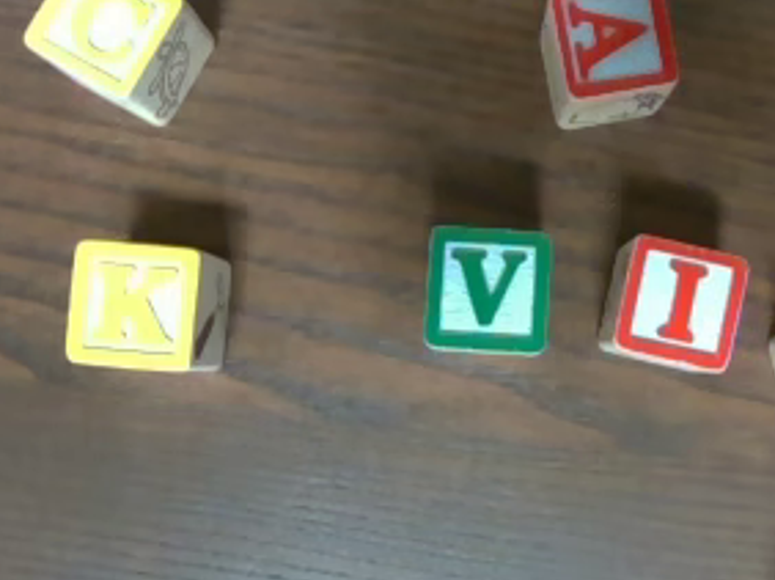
For an observer opposite the camera and looking at it, does the yellow-faced cube at pixel (147, 325) appear to the left of the red-faced cube at pixel (671, 311)? Answer: no
Suppose the red-faced cube at pixel (671, 311) gets bumped rightward in the photo. Does that move it toward the centre? Answer: no
Gust hitting the yellow-faced cube at pixel (147, 325) on its outward-facing side: would it move right or left in the photo? Answer: right
